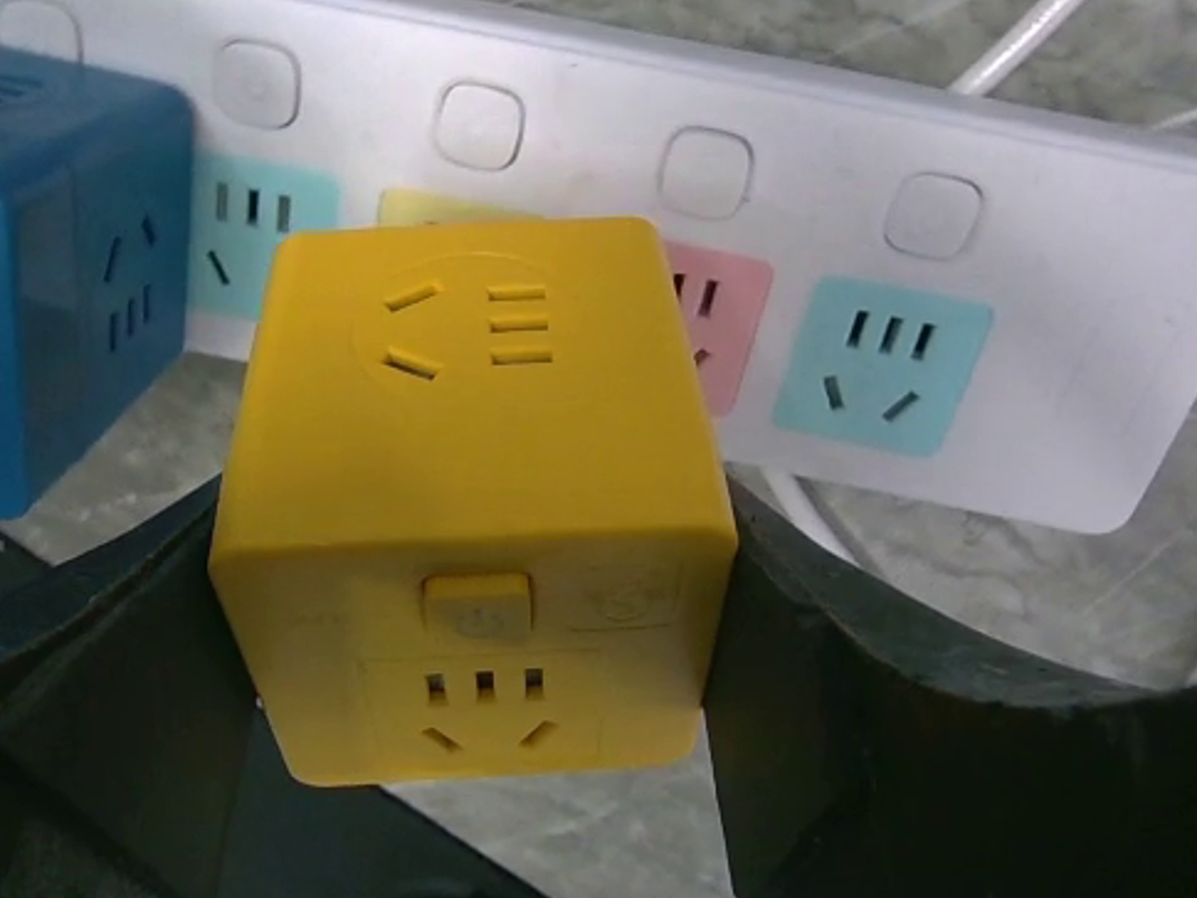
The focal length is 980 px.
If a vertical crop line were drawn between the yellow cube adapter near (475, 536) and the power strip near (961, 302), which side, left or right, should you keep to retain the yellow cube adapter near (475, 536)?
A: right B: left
B
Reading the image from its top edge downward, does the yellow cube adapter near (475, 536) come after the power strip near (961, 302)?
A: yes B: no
A
